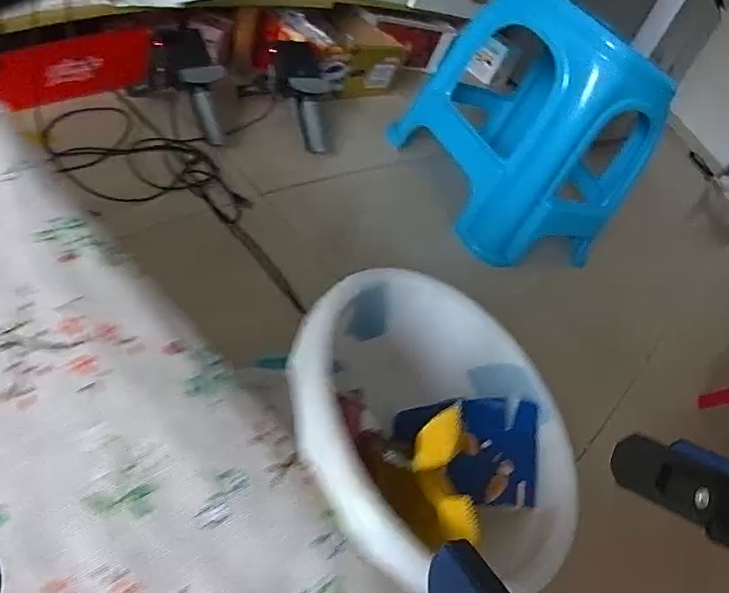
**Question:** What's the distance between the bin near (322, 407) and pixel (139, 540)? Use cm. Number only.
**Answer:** 9.2

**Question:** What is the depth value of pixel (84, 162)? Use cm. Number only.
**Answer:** 70.9

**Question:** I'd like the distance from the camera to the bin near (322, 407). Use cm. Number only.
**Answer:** 21.8

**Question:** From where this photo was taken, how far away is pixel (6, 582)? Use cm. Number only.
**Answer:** 12.9

